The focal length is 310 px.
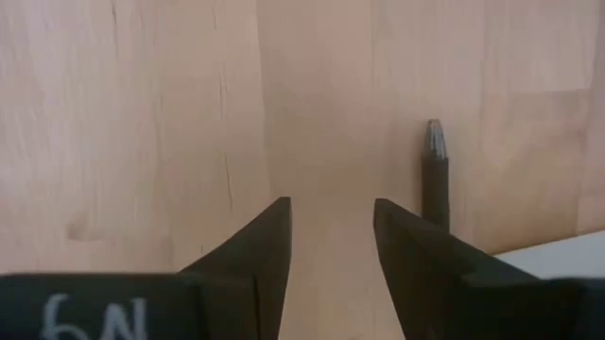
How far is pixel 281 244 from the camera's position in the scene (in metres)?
0.099

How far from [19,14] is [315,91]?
4.75 inches

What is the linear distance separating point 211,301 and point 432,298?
5.0cm

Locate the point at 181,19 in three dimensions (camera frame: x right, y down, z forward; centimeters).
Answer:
(-4.8, -6.0, 12.2)

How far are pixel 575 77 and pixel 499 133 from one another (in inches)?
1.52

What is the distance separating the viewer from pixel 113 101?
0.416ft

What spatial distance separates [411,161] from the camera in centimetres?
13.5

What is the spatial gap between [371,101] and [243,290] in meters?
0.096

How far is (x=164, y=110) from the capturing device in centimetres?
12.8

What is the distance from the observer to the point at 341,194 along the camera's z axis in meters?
0.136

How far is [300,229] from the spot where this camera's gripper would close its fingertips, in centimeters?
3.2

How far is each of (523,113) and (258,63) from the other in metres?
0.116

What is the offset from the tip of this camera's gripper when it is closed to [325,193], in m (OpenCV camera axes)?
(0.000, -0.008, 0.027)

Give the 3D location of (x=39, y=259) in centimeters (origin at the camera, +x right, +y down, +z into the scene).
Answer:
(-11.8, 4.0, 13.7)

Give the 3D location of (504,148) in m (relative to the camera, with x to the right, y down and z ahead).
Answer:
(0.090, -0.009, 0.135)

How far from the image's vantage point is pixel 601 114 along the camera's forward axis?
13.3 centimetres

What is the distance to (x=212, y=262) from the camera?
0.063 meters

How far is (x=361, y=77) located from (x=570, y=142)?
9.8cm

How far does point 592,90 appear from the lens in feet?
0.431

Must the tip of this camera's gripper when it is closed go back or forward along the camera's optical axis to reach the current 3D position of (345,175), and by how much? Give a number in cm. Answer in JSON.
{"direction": "forward", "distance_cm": 2.6}

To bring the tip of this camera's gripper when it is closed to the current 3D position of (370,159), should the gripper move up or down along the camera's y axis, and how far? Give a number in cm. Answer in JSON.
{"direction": "up", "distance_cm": 2.3}

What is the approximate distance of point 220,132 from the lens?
130mm
